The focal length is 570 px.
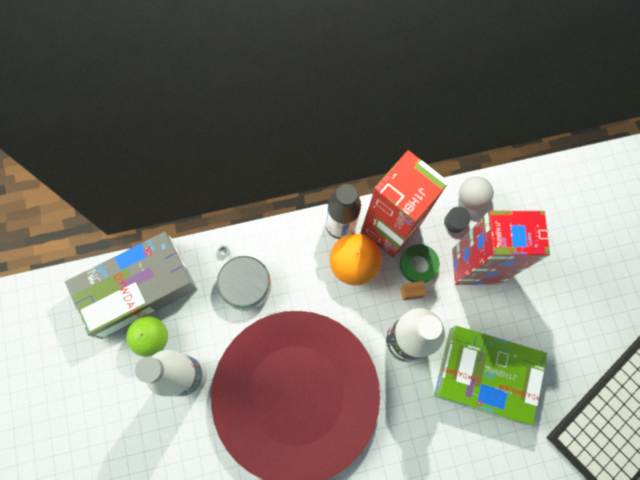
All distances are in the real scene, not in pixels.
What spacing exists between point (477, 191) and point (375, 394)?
0.361m

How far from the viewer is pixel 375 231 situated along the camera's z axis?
2.949 ft

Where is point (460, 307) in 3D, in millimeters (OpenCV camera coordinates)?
(229, 110, 926)

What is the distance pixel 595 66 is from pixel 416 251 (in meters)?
0.996

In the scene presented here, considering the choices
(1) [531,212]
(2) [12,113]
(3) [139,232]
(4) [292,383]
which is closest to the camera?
(1) [531,212]

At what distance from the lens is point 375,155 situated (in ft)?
5.868

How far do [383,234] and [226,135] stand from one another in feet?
2.236

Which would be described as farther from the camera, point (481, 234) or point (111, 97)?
point (111, 97)

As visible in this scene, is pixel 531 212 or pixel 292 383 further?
pixel 292 383

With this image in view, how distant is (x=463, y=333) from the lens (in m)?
0.872

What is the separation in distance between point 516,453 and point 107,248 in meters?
1.453

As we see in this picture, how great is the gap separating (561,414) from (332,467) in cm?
36.6

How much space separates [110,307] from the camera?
855 mm

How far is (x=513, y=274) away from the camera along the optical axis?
2.817 feet

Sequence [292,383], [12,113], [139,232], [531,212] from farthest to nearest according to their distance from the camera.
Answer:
1. [139,232]
2. [12,113]
3. [292,383]
4. [531,212]

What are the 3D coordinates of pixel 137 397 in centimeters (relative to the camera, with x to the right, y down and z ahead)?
(-28.2, 24.3, 87.8)

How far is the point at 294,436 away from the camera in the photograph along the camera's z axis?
2.835 feet

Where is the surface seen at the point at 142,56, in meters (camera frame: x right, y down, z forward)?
(-0.327, -0.338, 1.048)

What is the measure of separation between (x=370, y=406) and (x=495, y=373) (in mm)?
195

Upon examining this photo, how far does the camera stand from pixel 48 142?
1252 millimetres

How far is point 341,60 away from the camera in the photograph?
122.2 centimetres

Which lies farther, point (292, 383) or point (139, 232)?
point (139, 232)

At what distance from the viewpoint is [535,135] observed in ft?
6.460
